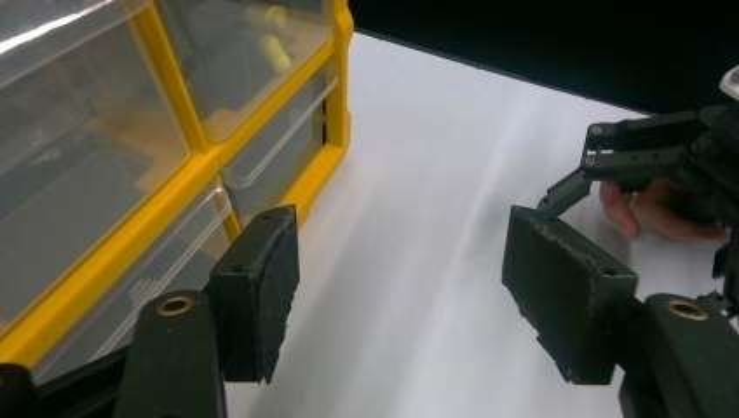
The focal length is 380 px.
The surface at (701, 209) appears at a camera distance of 25 centimetres.
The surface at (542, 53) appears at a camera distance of 121 centimetres.
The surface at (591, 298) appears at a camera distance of 7 centimetres.
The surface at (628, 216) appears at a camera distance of 26 centimetres.
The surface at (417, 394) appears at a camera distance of 23 centimetres.
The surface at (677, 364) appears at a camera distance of 5 centimetres.
